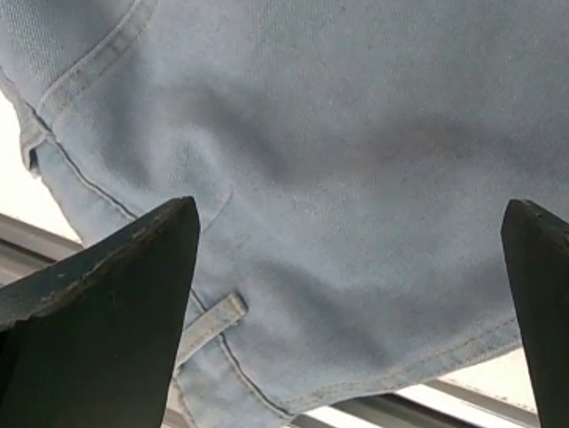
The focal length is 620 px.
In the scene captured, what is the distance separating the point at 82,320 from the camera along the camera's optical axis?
0.304 feet

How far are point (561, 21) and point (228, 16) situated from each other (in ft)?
0.469

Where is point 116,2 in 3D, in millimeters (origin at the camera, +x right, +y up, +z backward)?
(-79, 99, -294)

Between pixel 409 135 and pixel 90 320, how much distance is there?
0.187m

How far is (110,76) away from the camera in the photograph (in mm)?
293

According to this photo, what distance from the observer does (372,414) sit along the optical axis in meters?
0.278

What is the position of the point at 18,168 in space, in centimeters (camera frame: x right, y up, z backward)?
(-15.1, 2.6, -36.4)

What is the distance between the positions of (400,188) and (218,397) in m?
0.130

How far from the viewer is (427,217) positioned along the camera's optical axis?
256 millimetres

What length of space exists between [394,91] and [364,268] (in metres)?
0.078

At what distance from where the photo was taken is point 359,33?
0.259 m

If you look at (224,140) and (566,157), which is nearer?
(566,157)

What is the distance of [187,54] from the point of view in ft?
0.947

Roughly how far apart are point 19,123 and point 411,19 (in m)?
0.214

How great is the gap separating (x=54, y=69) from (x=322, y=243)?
144mm

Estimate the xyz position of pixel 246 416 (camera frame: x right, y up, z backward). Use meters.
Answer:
(-0.017, -0.093, -0.289)

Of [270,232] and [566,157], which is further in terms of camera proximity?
[270,232]

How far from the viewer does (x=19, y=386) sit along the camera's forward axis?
3.07 inches

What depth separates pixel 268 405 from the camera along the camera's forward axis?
0.283 meters

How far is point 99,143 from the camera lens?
0.953ft
